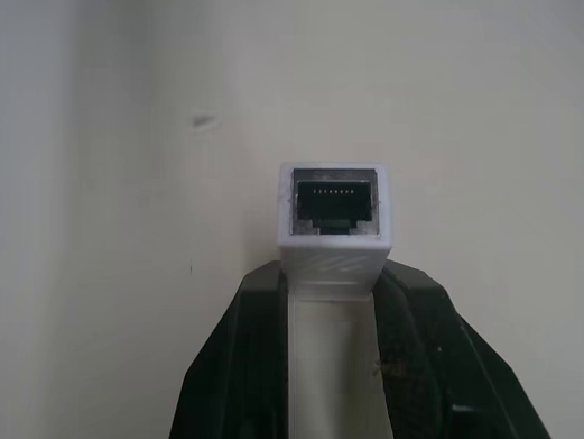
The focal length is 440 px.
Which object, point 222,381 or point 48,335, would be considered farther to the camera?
point 48,335

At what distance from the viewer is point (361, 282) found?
94 mm

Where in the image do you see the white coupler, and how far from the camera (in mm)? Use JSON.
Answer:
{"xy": [333, 223], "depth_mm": 82}

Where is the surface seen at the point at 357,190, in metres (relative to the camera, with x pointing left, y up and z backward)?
(-0.012, 0.005, -0.083)

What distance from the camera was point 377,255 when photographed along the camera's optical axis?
83 millimetres

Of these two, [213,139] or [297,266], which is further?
[213,139]

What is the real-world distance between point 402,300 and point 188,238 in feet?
0.194

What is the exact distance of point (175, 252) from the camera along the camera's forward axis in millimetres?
112

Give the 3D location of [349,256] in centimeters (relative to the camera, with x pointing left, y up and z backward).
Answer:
(-1.1, -0.7, -8.4)

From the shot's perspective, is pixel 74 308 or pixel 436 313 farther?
pixel 74 308

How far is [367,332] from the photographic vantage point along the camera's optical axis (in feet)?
0.330

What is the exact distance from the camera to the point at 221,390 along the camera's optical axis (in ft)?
0.204

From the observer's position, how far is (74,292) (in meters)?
0.107

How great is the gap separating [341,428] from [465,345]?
3.9 centimetres

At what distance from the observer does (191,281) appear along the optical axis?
0.107 meters

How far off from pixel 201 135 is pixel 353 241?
0.070m

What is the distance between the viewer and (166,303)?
0.104 metres
